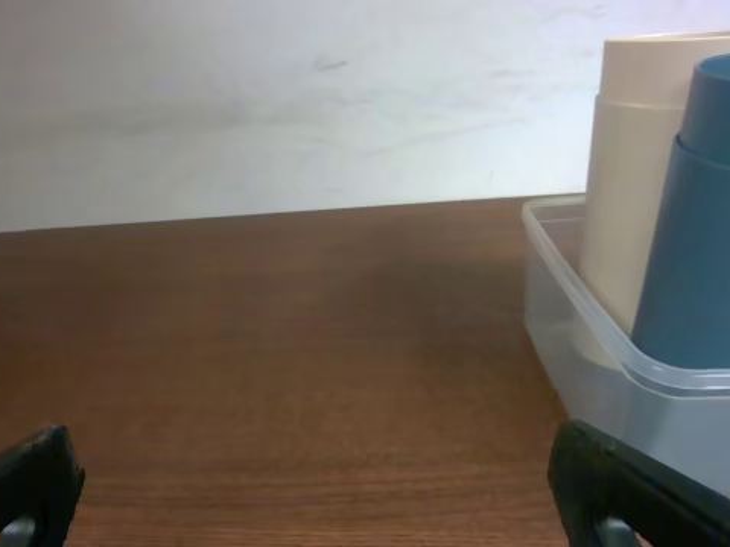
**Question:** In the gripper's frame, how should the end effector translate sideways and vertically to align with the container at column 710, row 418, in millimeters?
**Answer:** Right 176 mm / down 83 mm

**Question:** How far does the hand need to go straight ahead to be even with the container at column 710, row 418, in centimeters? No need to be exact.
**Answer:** 10 cm

